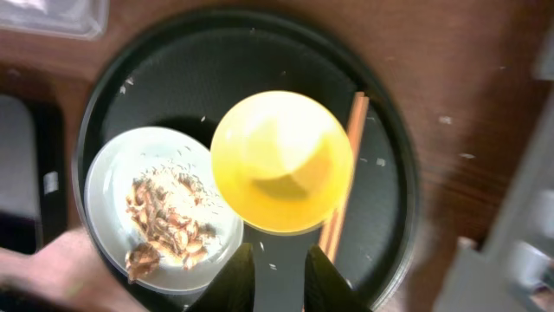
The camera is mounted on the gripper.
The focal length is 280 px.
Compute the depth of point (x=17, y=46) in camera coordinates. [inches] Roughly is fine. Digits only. 13
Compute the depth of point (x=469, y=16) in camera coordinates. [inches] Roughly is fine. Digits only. 9
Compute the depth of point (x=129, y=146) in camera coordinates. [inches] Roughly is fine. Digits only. 12
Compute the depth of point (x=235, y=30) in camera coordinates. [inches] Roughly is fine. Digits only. 10
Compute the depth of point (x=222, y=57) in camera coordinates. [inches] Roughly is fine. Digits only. 11
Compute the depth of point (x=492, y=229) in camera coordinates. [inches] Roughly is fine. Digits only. 10
